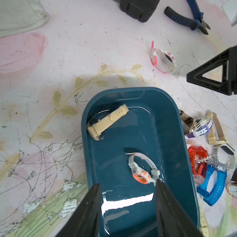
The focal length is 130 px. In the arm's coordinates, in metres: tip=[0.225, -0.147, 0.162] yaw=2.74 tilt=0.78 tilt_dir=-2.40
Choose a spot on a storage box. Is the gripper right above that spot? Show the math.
Storage box: at (137, 135)
Where the gripper would land: (96, 165)
Error right in the picture ≈ 0.076 m
Error up in the picture ≈ 0.051 m
Picture right, in the arm's axes = (cos(yaw), sin(yaw)) = (cos(2.74), sin(2.74)) = (-0.920, 0.391)
Picture up, in the arm's axes = (-sin(yaw), cos(yaw)) = (-0.391, -0.920)
Move = error right × picture right + error up × picture up = 0.076 × (-0.920, 0.391) + 0.051 × (-0.391, -0.920) = (-0.090, -0.017) m
New position = tip + move = (0.225, -0.147) + (-0.090, -0.017) = (0.135, -0.164) m
Length of the move = √((-0.090)² + (-0.017)²) = 0.092 m
Lined up (within 0.02 m)? 0.092 ≥ 0.02, so no
